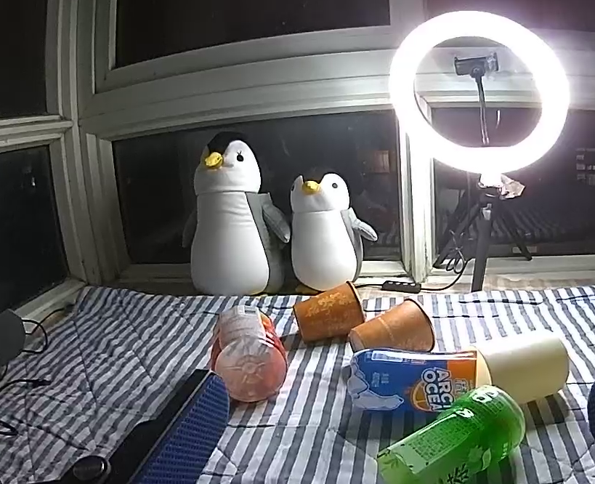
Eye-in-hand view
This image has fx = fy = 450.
Operator: Where along the depth axis is pixel (432, 476), counting from the camera?
Robot: 0.284 m or so.
Operator: How far does pixel (462, 368) lie from the point of view of this shot?
Robot: About 0.393 m.
Operator: For this image, determine the depth of pixel (554, 456).
Robot: The depth is 0.319 m.
Operator: how far is it pixel (286, 410) to pixel (554, 456)
Robot: Around 0.280 m.
Operator: Pixel (286, 410) — depth?
Robot: It's 0.468 m away.
Operator: Report the depth difference of pixel (163, 281) with respect to pixel (214, 269).
Robot: It's 0.166 m deeper.
Operator: Tell me how far into the scene pixel (537, 363) sits, measured from the camera.
Robot: Pixel (537, 363) sits about 0.380 m away.
Operator: Distance of pixel (462, 368) relative to pixel (537, 363)?
Robot: I get 0.078 m.
